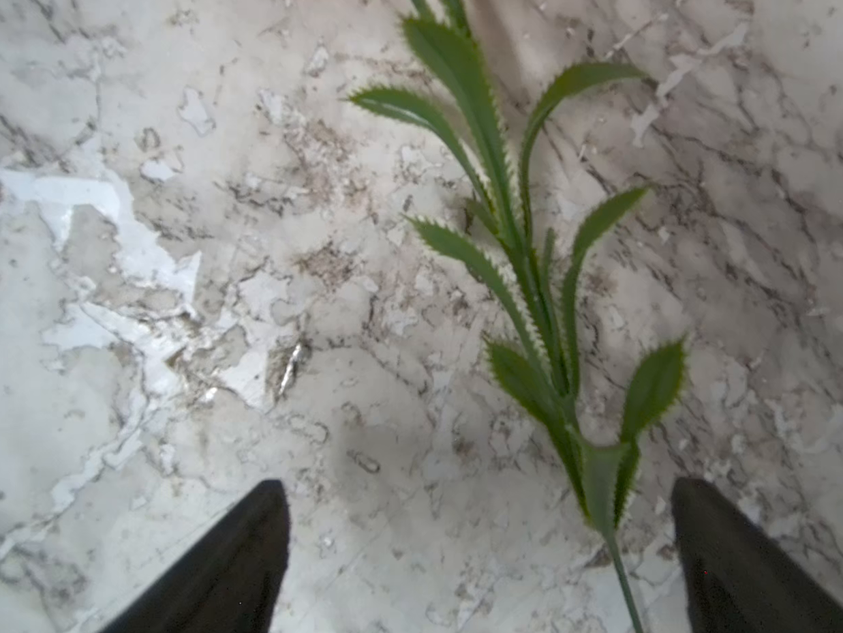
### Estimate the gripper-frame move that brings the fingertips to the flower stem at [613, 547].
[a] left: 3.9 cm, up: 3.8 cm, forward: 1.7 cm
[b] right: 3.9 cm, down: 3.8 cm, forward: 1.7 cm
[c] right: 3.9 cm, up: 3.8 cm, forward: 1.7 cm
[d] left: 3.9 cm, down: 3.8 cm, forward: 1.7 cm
[b] right: 3.9 cm, down: 3.8 cm, forward: 1.7 cm

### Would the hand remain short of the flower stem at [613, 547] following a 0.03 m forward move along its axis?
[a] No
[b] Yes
[a] No

